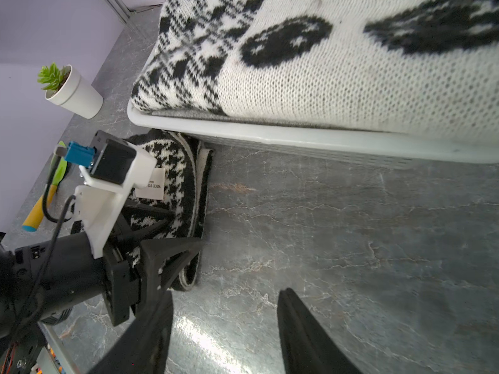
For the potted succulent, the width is 3.2 inches.
